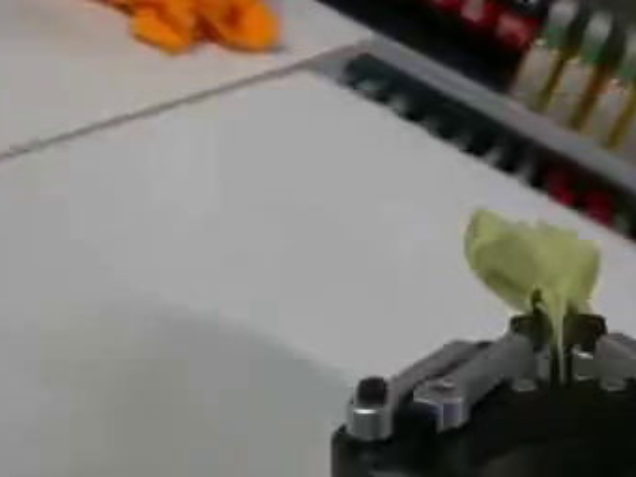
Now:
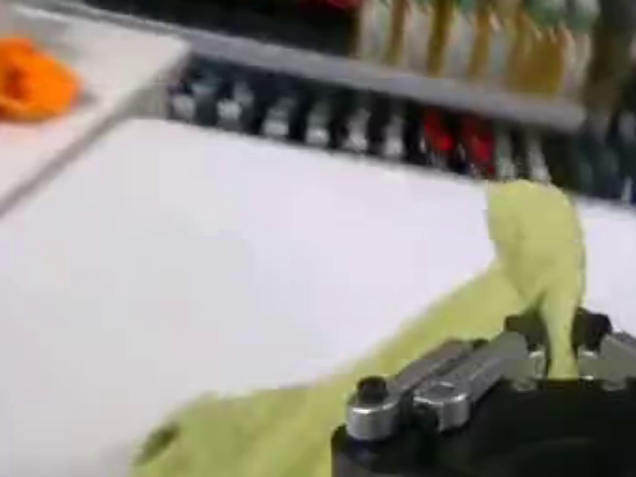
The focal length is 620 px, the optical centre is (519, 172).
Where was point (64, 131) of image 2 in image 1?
[254, 64]
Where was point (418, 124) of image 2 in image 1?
[545, 174]
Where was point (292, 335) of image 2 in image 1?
[381, 280]
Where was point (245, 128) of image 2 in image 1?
hidden
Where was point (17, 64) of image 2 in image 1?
[241, 4]
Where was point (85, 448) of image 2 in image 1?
[181, 294]
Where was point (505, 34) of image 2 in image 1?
out of view
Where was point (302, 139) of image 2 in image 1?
hidden
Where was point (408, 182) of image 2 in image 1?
[526, 200]
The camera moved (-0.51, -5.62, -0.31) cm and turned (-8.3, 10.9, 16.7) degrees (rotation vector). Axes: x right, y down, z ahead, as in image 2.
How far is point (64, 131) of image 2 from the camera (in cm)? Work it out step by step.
Match in image 1: (254, 64)
Lens distortion: small
With the camera's turn undone = (254, 64) rotated by (8.3, -10.9, -16.7) degrees = (53, 64)
Shift in y = 64 - 131 = -67 px
Pixels from centre = 64 - 172 = -108 px
Depth = (focal length × move down - pixels from centre × move ahead) / shift = (620 × (-5.62) - (-108) × (-0.31)) / (-67) = (-3484.4 - 33.48) / (-67) = -3517.88 / (-67) = 52.5 cm
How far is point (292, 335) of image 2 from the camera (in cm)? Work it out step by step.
Match in image 1: (381, 280)
Lens distortion: small
With the camera's turn undone = (381, 280) rotated by (8.3, -10.9, -16.7) degrees = (282, 247)
Shift in y = 247 - 335 = -88 px
Pixels from centre = 247 - 172 = 75 px
Depth = (focal length × move down - pixels from centre × move ahead) / shift = (620 × (-5.62) - 75 × (-0.31)) / (-88) = (-3484.4 - (-23.25)) / (-88) = -3461.15 / (-88) = 39.3 cm
